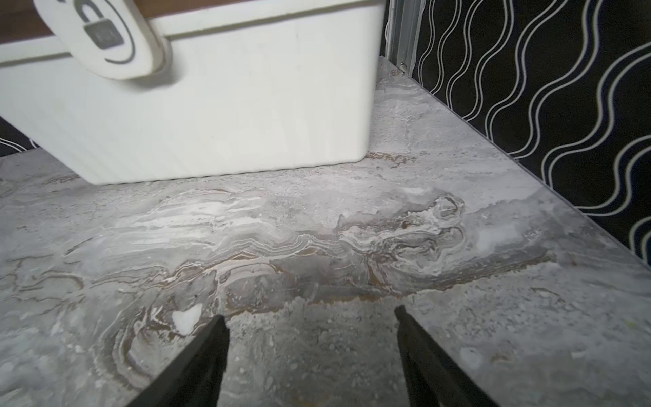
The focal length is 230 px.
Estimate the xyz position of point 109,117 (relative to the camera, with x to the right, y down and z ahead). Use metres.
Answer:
(-0.168, -0.062, 0.186)

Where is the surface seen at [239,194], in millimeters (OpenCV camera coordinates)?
(-76, -5, 227)

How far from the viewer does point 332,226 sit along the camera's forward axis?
0.621 feet

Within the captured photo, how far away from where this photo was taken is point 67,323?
0.550 ft

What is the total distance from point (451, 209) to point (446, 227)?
19mm

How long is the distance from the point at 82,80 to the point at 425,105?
0.342 m

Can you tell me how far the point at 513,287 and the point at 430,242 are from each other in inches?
2.00

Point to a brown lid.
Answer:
(224,7)

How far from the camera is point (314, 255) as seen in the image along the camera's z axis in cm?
17.6

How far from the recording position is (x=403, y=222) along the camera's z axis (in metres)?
0.181

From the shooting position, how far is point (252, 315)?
6.01 inches

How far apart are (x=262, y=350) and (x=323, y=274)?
0.190 feet

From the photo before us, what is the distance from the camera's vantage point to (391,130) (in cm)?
26.6

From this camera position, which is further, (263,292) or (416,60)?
(416,60)

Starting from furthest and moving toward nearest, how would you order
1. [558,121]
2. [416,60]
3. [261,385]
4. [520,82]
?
[416,60], [520,82], [558,121], [261,385]

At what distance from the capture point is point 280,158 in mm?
224

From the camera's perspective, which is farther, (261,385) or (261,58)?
(261,58)

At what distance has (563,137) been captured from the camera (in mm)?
186
